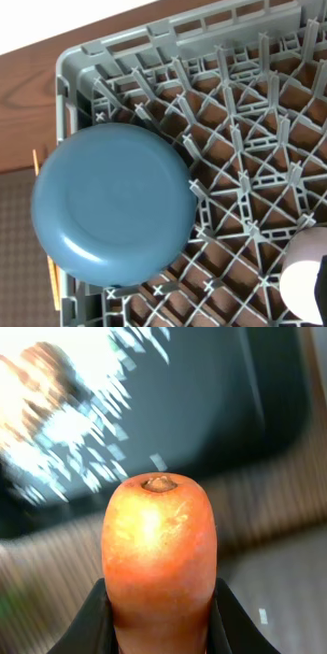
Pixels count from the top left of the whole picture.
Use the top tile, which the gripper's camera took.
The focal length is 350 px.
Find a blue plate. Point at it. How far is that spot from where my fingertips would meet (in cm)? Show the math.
Where the fingertips would meet: at (137, 289), depth ≈ 9.5 cm
Blue plate: at (110, 205), depth ≈ 37.9 cm
Ahead = object depth - fingertip depth = 37.9 - 9.5 = 28.4 cm
Right of the fingertips ≈ -3.1 cm
Down from the fingertips ≈ 1.4 cm
Distance = √(ahead² + right² + down²) = √(28.4² + (-3.1)² + 1.4²) = 28.6 cm
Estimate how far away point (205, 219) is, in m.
0.444
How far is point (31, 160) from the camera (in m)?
0.571
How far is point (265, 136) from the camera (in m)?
0.438
